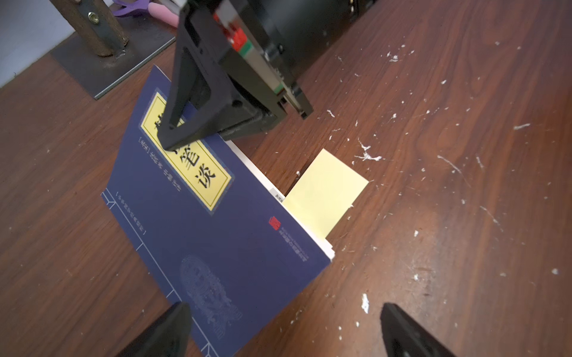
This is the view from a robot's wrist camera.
Between the point at column 352, row 204 and the point at column 201, row 239, the one lying at greater depth is the point at column 352, row 204.
The photo places the point at column 91, row 134 at a depth of 25.0 centimetres.
The distance from the camera to the point at column 456, row 129 exceeds that to the point at column 342, row 324 by 5.4 centimetres.
Measured from the camera, the point at column 353, row 324 is 15.9 centimetres away.
The depth of the point at column 407, row 296 is 16.4 centimetres.
